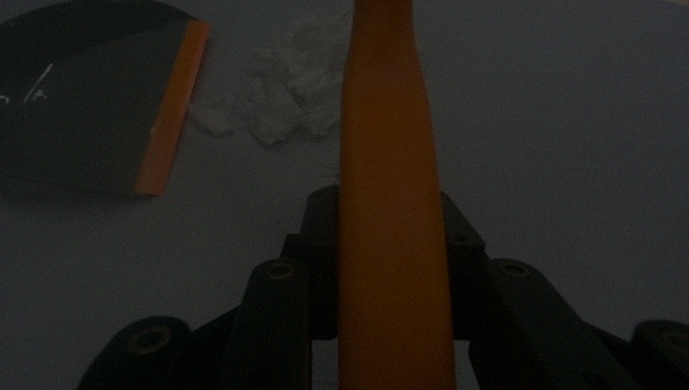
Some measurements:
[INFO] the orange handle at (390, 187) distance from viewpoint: 81 mm.
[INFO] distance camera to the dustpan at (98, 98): 283 mm.
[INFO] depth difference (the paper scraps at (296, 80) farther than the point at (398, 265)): 166 mm.
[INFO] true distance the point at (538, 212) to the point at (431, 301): 161 mm.
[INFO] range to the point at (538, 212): 200 mm.
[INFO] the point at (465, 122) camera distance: 240 mm.
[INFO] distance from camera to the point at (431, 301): 69 mm.
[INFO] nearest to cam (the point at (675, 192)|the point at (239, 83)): The point at (675, 192).
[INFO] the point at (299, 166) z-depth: 230 mm.
